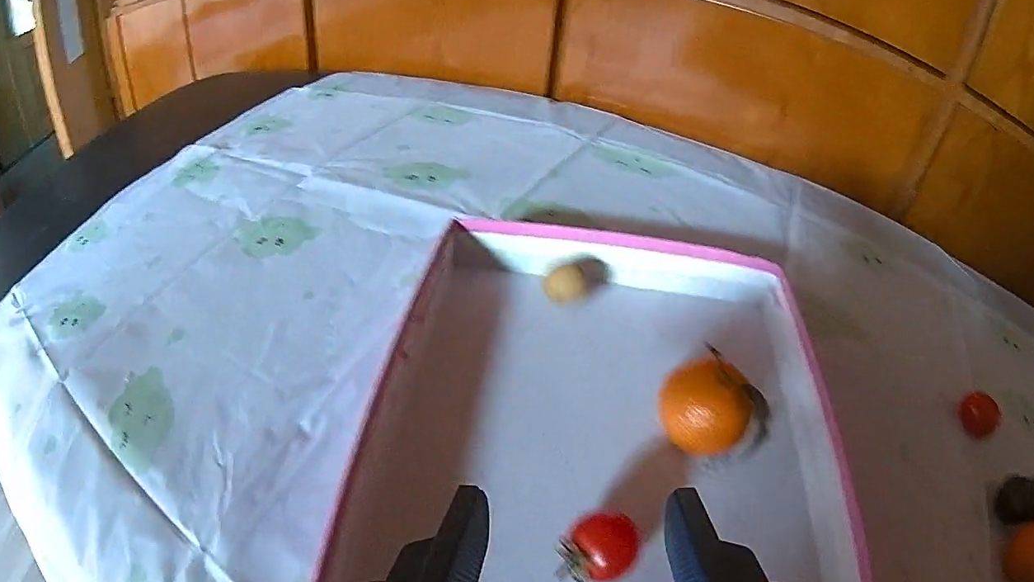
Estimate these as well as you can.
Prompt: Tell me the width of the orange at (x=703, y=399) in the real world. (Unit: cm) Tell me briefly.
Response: 4 cm, roughly.

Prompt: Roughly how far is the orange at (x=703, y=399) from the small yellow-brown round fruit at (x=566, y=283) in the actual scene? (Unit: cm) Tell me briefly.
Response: Straight line: 10 cm.

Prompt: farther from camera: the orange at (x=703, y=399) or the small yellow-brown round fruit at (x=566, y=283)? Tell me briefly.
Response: the small yellow-brown round fruit

